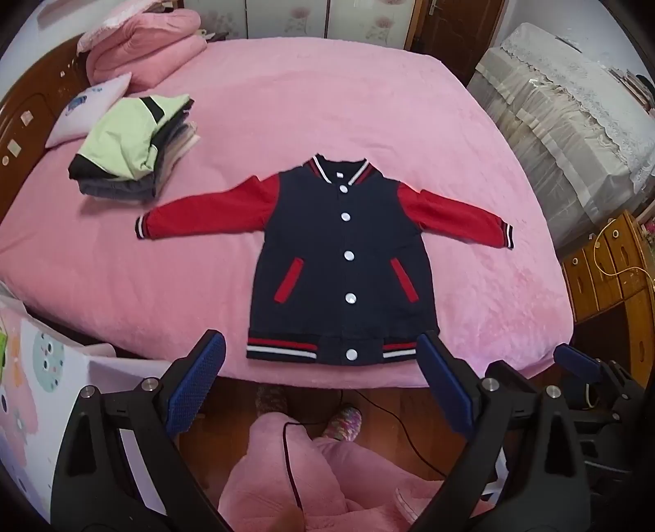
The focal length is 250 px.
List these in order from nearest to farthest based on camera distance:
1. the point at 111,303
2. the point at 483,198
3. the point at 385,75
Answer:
the point at 111,303
the point at 483,198
the point at 385,75

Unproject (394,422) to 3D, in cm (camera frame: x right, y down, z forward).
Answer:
(37.1, 79.2, 108.2)

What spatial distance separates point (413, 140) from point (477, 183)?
24.8 centimetres

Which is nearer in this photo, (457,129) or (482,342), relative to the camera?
(482,342)

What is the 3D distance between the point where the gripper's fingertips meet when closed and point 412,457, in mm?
1358

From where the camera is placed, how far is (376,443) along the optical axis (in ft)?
3.377

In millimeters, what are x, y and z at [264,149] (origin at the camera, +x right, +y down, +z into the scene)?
(-165, -335, 636)

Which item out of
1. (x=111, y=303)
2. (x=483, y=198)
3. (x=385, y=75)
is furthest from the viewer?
(x=385, y=75)

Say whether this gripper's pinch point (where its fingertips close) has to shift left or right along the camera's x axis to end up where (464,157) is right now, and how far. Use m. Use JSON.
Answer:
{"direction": "right", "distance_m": 0.479}

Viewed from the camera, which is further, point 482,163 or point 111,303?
point 482,163

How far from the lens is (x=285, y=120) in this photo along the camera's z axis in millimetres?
698

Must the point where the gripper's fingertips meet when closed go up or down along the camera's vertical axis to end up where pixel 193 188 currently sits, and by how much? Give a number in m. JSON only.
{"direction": "up", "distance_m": 0.245}

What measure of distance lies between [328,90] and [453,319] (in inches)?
35.38

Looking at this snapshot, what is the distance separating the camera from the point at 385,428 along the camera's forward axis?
1.069m

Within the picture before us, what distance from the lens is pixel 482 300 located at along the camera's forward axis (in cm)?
51.0

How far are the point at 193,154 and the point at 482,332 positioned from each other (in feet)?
2.982

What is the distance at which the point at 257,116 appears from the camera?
2.301 ft

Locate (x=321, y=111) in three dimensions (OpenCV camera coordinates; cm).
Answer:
(-0.5, -52.9, 72.4)

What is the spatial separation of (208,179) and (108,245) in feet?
1.109

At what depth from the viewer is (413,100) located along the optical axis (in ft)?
2.641

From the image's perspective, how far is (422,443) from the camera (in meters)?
1.015

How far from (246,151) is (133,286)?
46.6 cm

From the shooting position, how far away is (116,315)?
426mm

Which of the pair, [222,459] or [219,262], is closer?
[219,262]

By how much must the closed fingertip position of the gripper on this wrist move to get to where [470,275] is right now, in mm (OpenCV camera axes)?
(352, -19, 395)

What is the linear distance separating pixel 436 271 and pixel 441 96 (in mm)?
916

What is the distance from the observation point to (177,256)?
1.629 ft
